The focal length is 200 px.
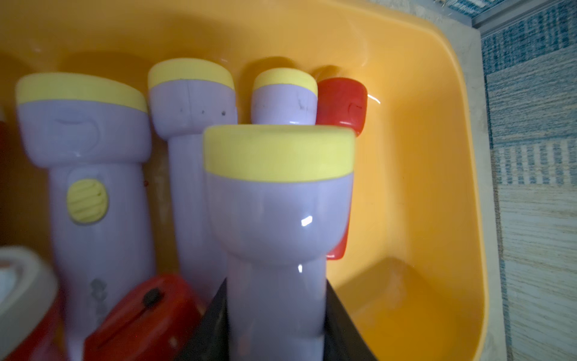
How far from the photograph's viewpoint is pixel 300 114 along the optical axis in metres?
0.12

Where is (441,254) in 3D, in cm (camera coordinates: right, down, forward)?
(15.0, 6.9, 18.8)

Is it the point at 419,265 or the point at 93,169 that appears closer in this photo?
the point at 93,169

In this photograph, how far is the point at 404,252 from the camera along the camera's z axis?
0.21 meters

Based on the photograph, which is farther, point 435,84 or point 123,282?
point 435,84

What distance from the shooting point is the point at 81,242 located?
0.256 ft

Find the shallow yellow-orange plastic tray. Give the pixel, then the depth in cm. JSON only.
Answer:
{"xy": [437, 131], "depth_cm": 17.4}

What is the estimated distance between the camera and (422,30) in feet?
0.46

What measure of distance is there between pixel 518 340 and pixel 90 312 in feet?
2.06

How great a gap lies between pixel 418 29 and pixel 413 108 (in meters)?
0.07

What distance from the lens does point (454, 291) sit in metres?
0.18

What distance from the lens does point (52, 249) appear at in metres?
0.08

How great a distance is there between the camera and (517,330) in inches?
14.38

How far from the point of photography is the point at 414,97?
181 millimetres

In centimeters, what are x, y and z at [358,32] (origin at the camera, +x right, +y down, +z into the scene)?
(5.0, -8.5, 12.8)

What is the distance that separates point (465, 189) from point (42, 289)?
254mm

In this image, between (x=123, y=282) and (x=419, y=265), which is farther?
(x=419, y=265)

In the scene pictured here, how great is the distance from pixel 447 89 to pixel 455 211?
9.7 centimetres
